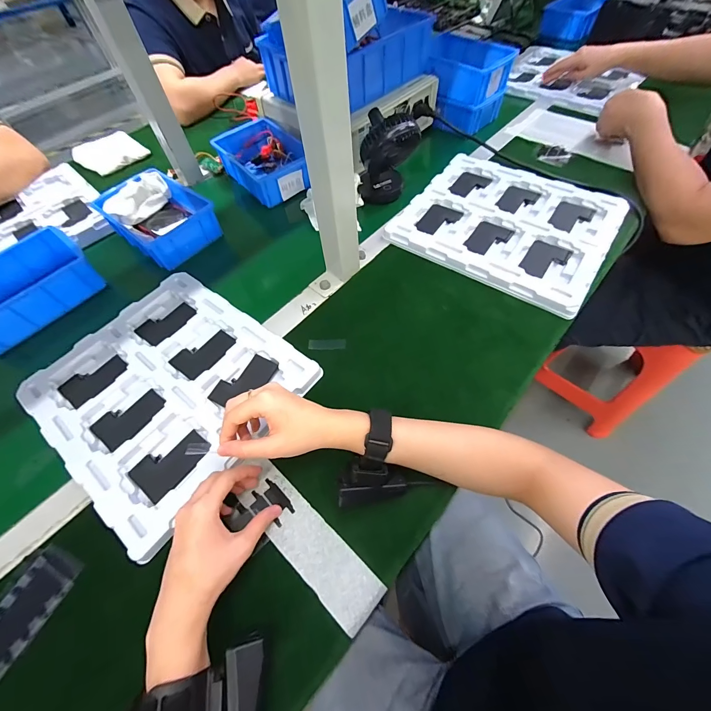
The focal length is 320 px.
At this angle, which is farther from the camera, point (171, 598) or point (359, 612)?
point (359, 612)

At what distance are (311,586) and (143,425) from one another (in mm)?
271

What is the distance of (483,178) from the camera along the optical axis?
2.007ft

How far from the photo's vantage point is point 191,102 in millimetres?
776

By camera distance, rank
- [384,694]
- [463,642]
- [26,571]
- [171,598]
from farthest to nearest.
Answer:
1. [463,642]
2. [384,694]
3. [26,571]
4. [171,598]

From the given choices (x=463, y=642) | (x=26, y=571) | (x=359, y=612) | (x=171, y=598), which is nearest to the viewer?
(x=171, y=598)

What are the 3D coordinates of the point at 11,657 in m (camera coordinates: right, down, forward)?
(-0.320, 0.281, 0.300)

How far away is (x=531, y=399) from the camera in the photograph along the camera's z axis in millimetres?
1153

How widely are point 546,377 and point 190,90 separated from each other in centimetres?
128.0

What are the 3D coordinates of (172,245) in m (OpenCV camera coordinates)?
(-0.296, -0.178, 0.522)

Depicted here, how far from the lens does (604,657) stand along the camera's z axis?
0.22 m

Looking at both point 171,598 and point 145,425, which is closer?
point 171,598

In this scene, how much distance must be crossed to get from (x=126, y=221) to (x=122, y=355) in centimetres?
26.6

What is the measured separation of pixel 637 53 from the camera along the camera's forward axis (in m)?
0.69

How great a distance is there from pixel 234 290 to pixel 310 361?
22.29 inches

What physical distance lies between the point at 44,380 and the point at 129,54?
1.709ft

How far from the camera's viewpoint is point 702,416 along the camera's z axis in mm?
1103

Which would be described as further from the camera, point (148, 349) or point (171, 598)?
point (148, 349)

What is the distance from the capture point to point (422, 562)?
0.55 meters

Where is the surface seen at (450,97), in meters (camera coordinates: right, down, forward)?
(0.198, -0.539, 0.673)

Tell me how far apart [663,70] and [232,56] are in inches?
42.67

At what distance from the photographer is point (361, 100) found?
1.961ft

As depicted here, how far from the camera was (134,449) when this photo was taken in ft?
1.25
